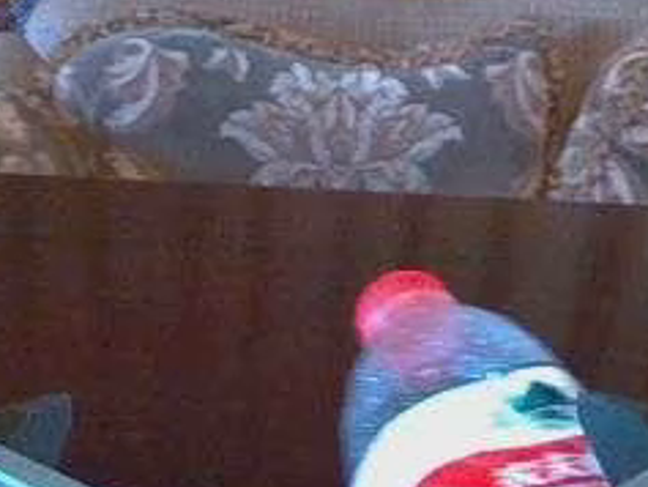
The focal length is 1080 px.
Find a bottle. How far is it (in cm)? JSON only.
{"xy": [460, 417], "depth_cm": 25.8}
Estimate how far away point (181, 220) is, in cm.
49.6
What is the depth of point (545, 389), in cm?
26.4
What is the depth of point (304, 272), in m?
0.449
